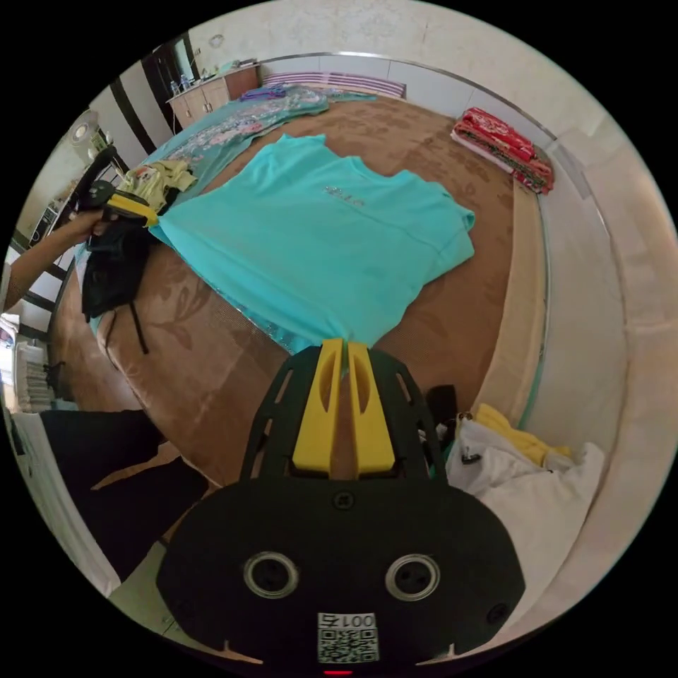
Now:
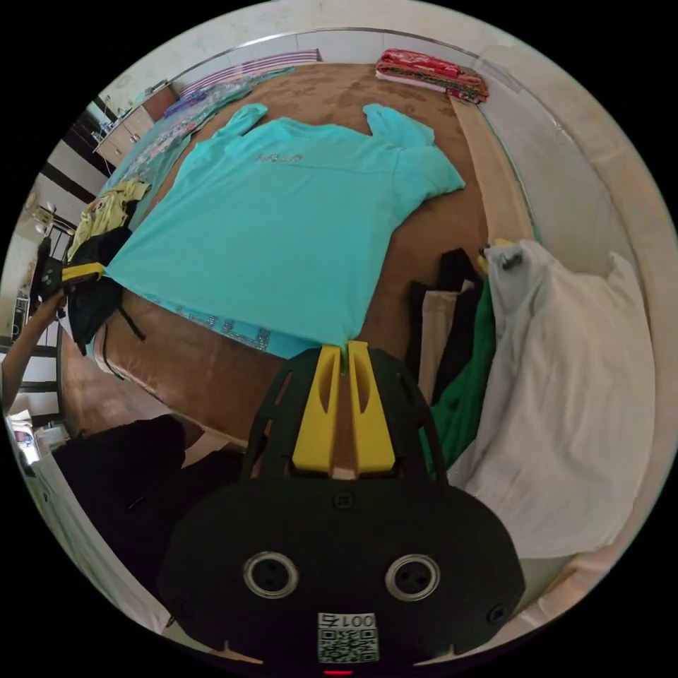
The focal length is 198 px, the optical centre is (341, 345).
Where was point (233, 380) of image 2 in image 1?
[222, 435]
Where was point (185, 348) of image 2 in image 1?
[183, 386]
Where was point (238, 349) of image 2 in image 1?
[232, 412]
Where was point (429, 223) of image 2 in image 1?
[440, 346]
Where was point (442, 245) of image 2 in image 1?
[443, 372]
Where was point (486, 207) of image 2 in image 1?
[501, 335]
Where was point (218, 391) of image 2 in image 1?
[206, 438]
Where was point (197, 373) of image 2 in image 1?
[190, 414]
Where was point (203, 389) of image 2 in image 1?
[192, 430]
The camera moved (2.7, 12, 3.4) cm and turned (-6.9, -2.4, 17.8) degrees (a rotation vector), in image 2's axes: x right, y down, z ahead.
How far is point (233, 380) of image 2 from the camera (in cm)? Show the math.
Same point in image 1: (222, 435)
Lens distortion: too large to triangulate
Estimated depth ~ 28.5 cm
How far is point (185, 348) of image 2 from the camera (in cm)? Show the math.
Same point in image 1: (183, 386)
Lens distortion: too large to triangulate
Estimated depth ~ 29.4 cm
